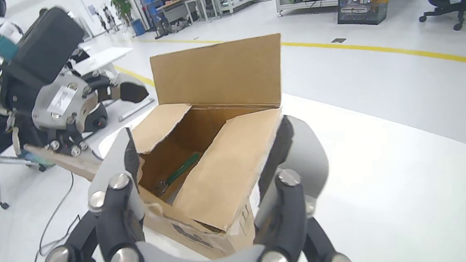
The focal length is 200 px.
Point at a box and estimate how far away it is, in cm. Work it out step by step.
Position in the image: (363, 3)
Opposite edges: (338, 1), (387, 2)
Apparent size = sqrt((387 - 338)^2 + (2 - 1)^2) = 49 px
Real size: about 50.6 cm
Distance = focal length * real size / apparent size = 200 * 50.6 / 49 = 206.5 cm
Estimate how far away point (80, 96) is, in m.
0.24
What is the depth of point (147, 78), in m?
3.17
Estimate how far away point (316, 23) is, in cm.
259.8
